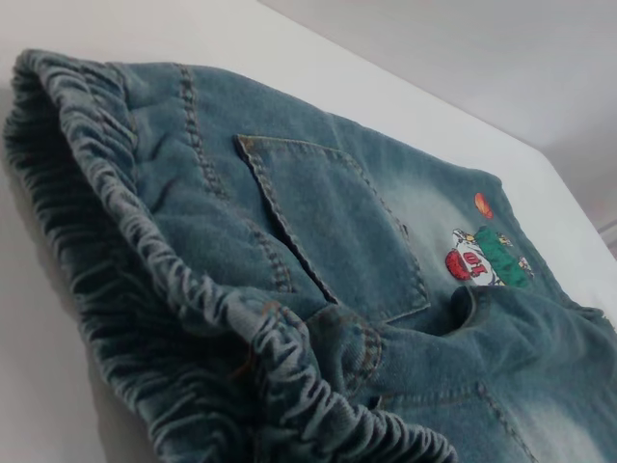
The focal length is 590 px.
**Next: pixel [571, 188] or pixel [312, 222], which is closer to the camera?**
Pixel [312, 222].

**Please report the distance between the lens and pixel [52, 35]. A rough figure will do.**
284 millimeters.

**Which one is closer to the lens, pixel [137, 232] or pixel [293, 229], in this image?**
Pixel [137, 232].

**Say how far pixel [571, 188] is from pixel [560, 261]. A rough figure will do.**
469 millimeters.

**What's the distance to pixel [316, 428] from the camera position? A rough figure will do.**
197 millimeters.

